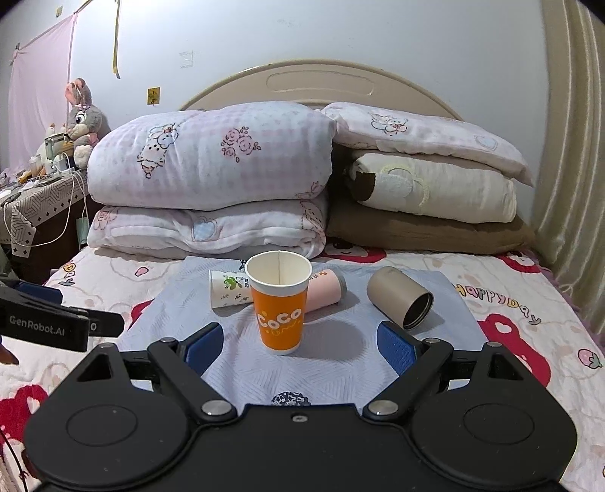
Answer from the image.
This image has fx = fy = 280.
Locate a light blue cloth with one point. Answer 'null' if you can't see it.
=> (x=340, y=360)
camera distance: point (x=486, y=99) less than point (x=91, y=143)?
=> Yep.
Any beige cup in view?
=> Yep.
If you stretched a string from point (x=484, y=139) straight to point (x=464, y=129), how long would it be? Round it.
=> 6 cm.
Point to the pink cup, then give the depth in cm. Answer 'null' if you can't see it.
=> (x=327, y=290), 48 cm
